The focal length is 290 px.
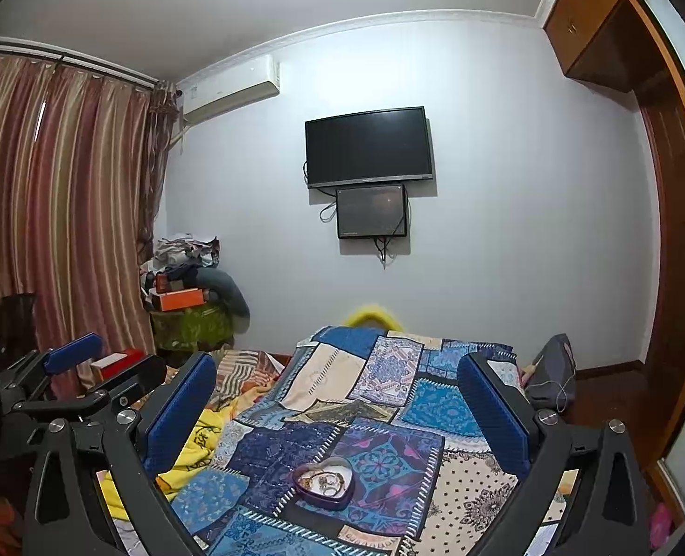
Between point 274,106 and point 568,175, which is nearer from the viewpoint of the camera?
point 568,175

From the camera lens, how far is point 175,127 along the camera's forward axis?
77.65 inches

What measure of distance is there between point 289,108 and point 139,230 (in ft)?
4.780

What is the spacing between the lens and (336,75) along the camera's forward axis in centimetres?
156.0

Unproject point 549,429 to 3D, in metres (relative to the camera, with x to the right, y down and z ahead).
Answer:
(0.070, 0.051, 0.068)

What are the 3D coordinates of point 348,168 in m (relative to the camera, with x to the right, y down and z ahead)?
(0.036, -0.625, 1.564)

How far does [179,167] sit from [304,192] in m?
1.221

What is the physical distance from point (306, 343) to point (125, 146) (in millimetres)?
2048

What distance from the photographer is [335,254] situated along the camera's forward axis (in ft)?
5.705

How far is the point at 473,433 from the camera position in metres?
0.551

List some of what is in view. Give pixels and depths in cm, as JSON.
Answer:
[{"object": "yellow cloth", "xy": [199, 442], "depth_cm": 55.6}, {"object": "box", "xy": [325, 480], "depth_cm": 37.4}, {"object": "dark bag", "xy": [553, 368], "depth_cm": 122.2}]

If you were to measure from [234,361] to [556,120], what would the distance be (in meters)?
2.278

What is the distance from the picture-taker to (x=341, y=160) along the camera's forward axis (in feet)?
5.147

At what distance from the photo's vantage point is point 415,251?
5.256 ft

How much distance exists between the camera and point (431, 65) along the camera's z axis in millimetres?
1381

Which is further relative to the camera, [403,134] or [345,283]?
[345,283]

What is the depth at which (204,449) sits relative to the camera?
1.790ft
